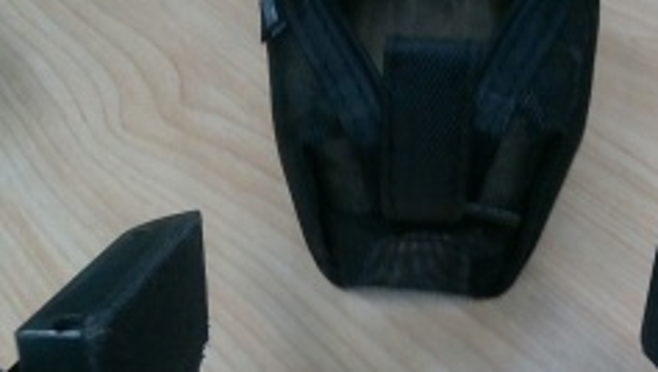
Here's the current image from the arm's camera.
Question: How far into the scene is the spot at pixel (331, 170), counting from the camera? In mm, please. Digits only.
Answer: 146

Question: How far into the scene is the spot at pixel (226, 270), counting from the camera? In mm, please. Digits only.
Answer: 188

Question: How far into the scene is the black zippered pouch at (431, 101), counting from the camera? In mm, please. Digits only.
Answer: 121

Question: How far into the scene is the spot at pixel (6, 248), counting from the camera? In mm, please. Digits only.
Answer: 204

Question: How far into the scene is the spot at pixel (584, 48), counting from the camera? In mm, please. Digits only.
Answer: 144

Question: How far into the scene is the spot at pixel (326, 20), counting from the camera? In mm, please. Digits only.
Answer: 149

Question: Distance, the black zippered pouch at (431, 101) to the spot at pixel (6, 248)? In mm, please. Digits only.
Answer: 156

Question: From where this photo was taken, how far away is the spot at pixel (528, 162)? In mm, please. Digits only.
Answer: 139

